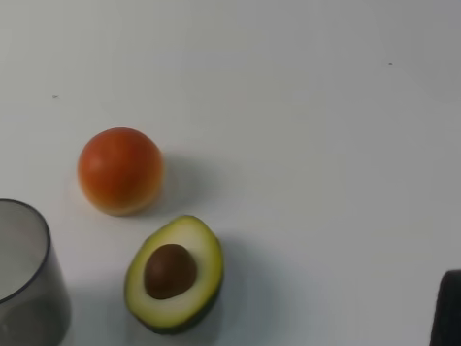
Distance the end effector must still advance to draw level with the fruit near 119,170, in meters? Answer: 0.279 m ahead.
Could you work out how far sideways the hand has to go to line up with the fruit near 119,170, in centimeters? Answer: It comes to 4.1 cm to the left.
